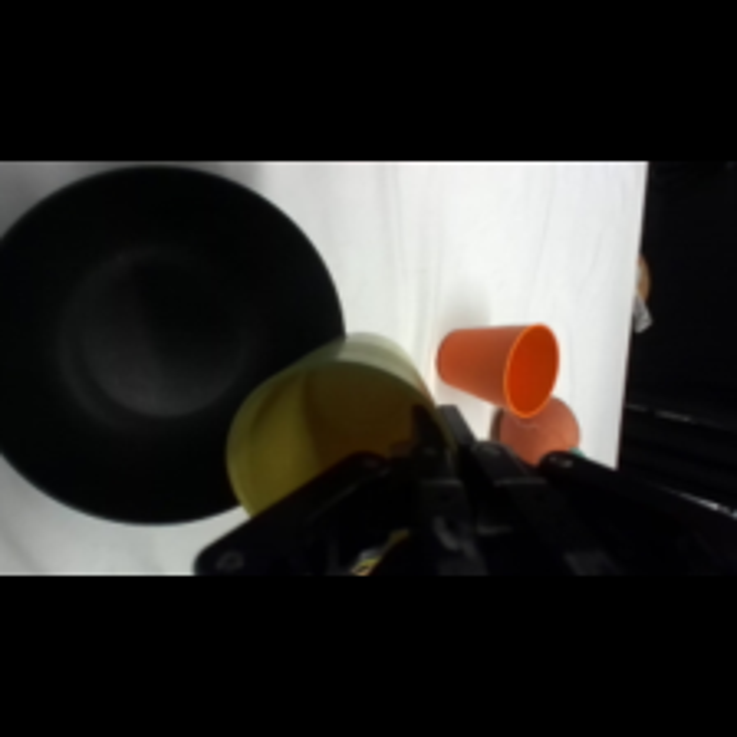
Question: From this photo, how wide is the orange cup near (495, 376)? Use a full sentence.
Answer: To fit around the orange cup near (495, 376), the fingers should spread 0.064 meters.

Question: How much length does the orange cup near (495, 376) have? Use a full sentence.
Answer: Based on the photo, the length of the orange cup near (495, 376) is estimated at 0.117 meters.

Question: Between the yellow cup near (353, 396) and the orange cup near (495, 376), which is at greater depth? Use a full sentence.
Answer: Comparing the yellow cup near (353, 396) with the orange cup near (495, 376), the object at greater depth is the orange cup.

